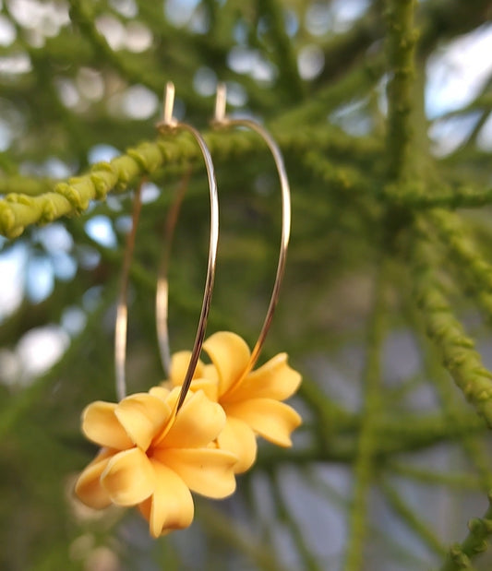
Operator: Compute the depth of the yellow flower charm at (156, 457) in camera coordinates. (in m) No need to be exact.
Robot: 0.09 m
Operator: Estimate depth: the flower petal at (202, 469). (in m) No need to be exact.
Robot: 0.09 m
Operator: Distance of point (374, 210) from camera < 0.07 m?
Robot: No
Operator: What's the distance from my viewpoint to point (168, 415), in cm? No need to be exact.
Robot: 9 cm
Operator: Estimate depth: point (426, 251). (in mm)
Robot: 115 mm
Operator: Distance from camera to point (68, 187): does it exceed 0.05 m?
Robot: Yes
